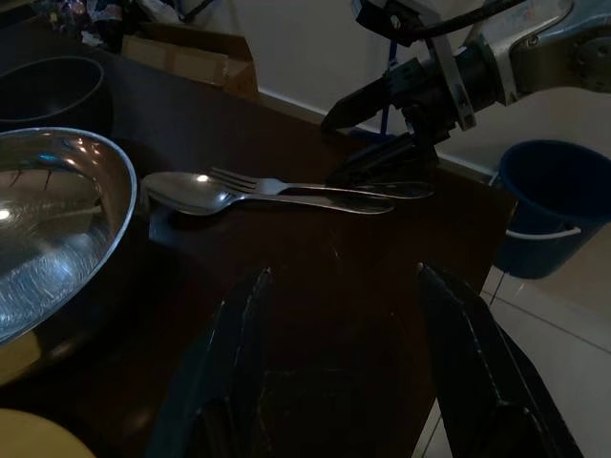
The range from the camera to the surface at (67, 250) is 23 centimeters.
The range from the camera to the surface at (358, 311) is 23 centimeters.
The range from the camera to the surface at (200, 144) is 35 centimeters.
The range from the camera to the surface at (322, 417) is 19 centimeters.
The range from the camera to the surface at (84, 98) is 29 centimeters.
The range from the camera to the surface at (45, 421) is 18 centimeters.
